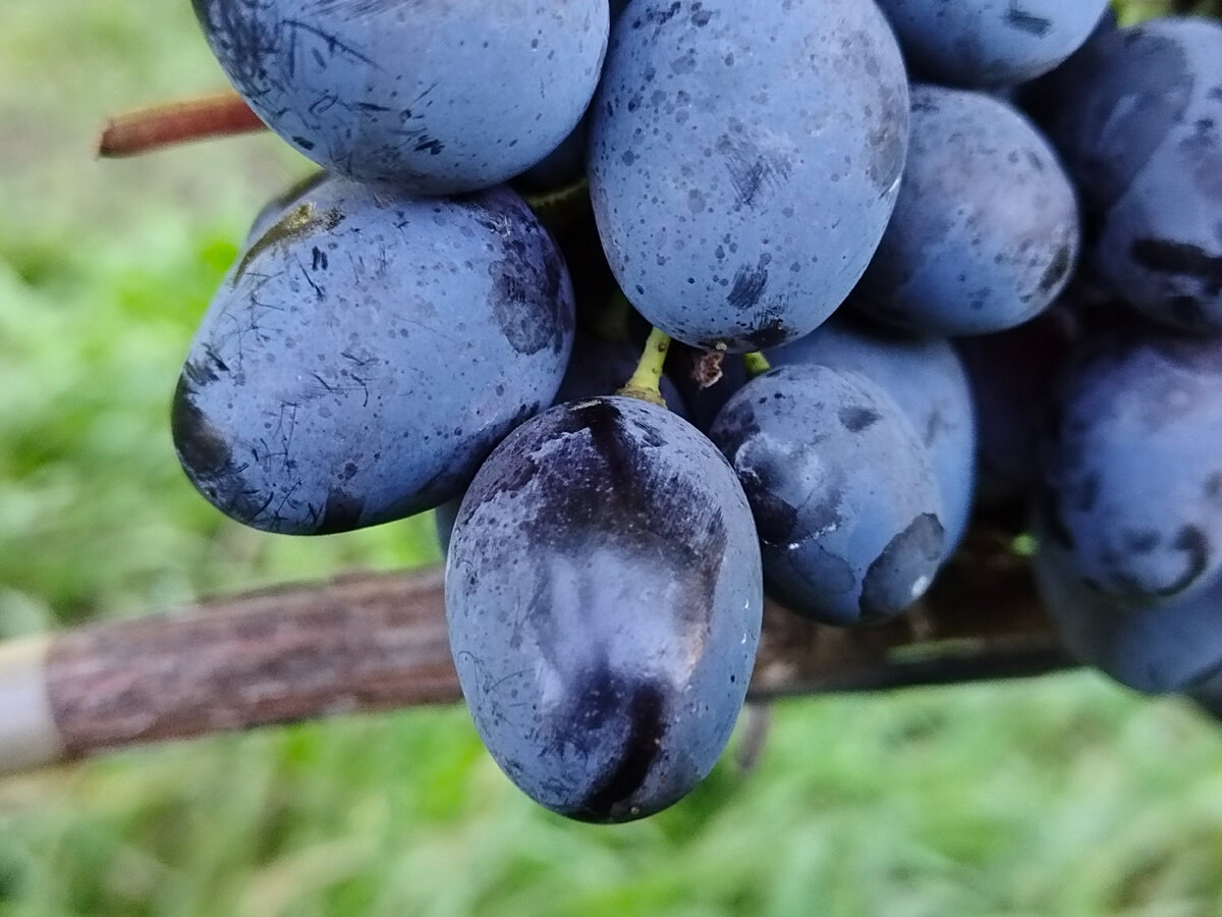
Q: I'm about to grab the grape with rubbed spot near (604,606). How wide is it, in mm? Number only.
A: 19
Q: Estimate how far the grape with rubbed spot near (604,606) lies from the small green stem nub near (649,369) in the physical scene. Give it in mm. Number only.
A: 20
Q: distance camera the small green stem nub near (649,369)
Give it in mm. Number only.
A: 111
